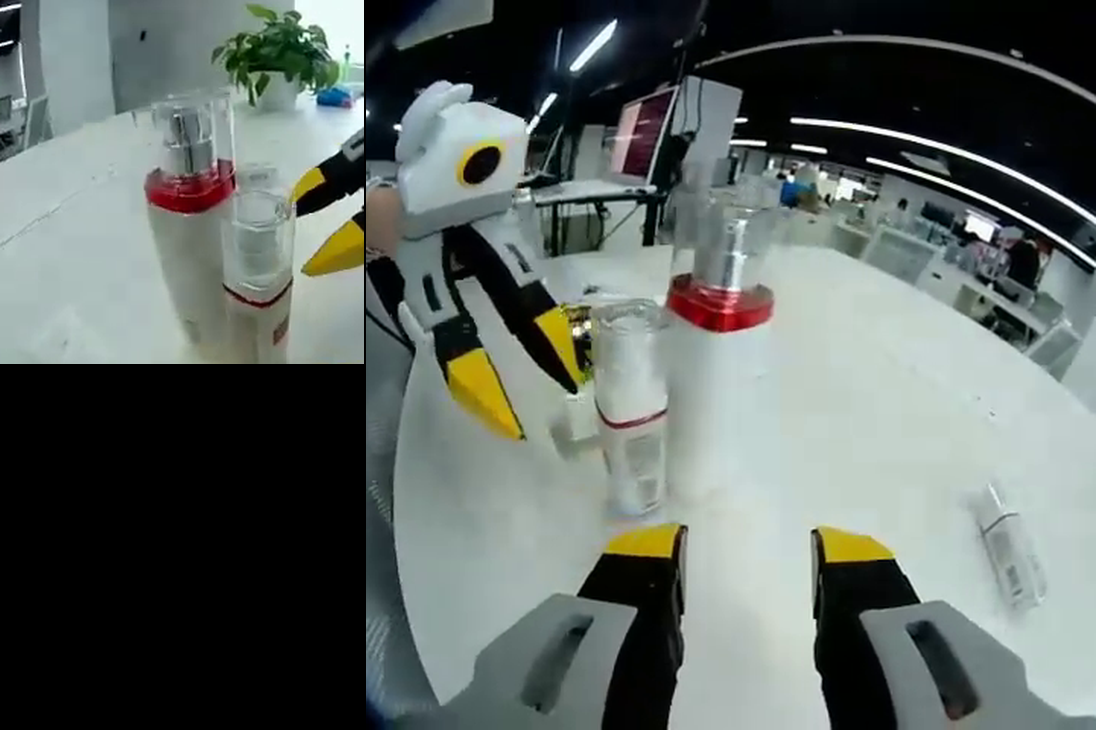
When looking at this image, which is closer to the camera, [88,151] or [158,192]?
[158,192]

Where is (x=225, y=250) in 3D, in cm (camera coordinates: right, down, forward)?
(1.9, 3.0, 13.0)

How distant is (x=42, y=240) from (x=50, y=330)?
16.6 cm

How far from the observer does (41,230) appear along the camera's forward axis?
1.306 feet

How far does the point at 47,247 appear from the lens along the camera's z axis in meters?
0.354

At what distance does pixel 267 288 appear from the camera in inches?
4.68

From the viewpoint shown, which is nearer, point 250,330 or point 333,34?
point 250,330

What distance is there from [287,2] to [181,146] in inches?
102.50

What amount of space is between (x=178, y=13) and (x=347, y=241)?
10.595ft

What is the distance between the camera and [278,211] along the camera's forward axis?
11.9 centimetres

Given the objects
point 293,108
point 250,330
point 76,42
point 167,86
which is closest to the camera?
point 250,330

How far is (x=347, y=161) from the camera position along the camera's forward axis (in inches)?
7.42

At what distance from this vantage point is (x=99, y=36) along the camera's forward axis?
8.859 ft

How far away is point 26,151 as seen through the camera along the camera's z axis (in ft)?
2.989

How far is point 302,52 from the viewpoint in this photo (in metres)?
0.772

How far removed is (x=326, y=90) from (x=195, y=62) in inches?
83.86

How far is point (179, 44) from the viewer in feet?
9.627

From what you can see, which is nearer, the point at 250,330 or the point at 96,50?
the point at 250,330

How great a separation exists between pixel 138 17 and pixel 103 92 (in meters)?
1.074

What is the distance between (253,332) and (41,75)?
2902 mm

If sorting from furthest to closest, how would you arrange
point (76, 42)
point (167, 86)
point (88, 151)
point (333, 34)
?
point (167, 86), point (76, 42), point (333, 34), point (88, 151)

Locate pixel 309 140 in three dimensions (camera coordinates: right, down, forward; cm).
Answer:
(26.4, -9.5, 59.5)

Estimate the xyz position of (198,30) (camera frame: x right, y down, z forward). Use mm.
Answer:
(60, -1516, 2745)
